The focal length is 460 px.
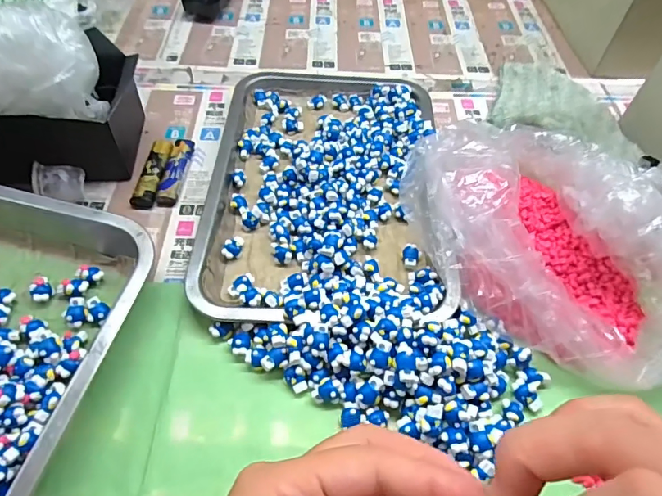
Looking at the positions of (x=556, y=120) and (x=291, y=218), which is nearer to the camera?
(x=291, y=218)

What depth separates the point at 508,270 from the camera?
0.33 meters

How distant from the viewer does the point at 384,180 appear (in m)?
0.44

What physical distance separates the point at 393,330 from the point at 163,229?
221mm

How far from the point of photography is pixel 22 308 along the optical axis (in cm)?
34.4

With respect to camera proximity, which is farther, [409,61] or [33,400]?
[409,61]

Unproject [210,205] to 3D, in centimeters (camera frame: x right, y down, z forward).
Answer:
(-10.3, -3.7, 39.5)

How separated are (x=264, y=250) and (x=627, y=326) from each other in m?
0.29

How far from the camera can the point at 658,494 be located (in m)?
0.11

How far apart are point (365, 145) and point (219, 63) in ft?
0.77

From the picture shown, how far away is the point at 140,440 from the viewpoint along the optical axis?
295 millimetres

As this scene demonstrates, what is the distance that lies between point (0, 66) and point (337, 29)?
411 millimetres

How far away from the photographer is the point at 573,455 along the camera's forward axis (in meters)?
0.13

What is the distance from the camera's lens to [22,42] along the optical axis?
32.5 centimetres

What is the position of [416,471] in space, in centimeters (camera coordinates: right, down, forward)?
(2.9, 7.6, 15.7)

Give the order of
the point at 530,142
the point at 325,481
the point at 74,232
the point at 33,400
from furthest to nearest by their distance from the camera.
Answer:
the point at 530,142 > the point at 74,232 > the point at 33,400 > the point at 325,481

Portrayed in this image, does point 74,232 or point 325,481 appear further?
point 74,232

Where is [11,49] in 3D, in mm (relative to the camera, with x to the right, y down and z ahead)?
(-225, -140, 324)

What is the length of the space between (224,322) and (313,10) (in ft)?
1.63

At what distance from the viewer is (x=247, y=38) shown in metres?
0.59

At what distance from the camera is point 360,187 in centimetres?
41.5

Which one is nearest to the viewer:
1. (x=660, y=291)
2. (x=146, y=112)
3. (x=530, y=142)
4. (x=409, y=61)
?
(x=660, y=291)

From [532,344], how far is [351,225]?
0.17 m
